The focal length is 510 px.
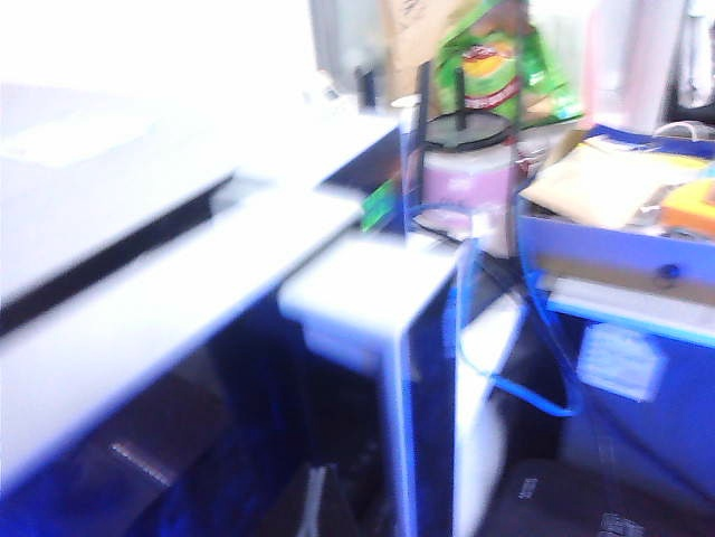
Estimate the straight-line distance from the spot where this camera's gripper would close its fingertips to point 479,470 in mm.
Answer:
562

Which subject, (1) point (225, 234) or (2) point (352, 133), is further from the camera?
(2) point (352, 133)

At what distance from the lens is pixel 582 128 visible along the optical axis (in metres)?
0.73

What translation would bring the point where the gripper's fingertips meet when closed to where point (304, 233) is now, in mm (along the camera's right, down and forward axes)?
(-8, -48, 41)

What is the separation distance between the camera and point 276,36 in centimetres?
76.2

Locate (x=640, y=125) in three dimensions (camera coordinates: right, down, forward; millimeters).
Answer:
(436, -230, 813)

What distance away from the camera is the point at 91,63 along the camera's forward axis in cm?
52.7

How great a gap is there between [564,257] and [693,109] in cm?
147.4

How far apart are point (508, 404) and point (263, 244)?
574 mm

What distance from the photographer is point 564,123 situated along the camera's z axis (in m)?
0.73

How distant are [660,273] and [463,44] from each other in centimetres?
43.0

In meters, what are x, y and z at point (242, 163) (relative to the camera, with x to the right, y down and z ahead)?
(-0.043, -0.037, 0.177)

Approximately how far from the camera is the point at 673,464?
55.2cm

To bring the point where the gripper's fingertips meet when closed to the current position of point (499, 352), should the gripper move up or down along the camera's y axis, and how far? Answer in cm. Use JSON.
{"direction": "down", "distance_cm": 4.0}

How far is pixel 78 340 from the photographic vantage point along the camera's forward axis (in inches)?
4.04

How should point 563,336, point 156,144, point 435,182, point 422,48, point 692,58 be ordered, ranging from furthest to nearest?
point 692,58 > point 422,48 > point 435,182 > point 563,336 > point 156,144

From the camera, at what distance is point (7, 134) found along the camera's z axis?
21.9cm

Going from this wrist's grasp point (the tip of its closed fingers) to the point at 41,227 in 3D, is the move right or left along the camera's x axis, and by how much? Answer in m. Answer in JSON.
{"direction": "left", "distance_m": 0.082}

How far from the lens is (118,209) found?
14.9cm

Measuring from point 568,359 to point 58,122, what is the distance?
476mm

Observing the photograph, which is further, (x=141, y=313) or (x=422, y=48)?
(x=422, y=48)

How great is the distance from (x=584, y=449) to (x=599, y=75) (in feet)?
1.85

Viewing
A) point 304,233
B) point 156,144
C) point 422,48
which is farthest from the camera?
point 422,48

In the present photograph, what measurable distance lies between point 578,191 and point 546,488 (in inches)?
13.69

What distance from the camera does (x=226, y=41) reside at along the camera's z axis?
2.231 ft

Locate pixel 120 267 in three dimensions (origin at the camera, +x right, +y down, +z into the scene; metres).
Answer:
(-0.069, -0.001, 0.142)
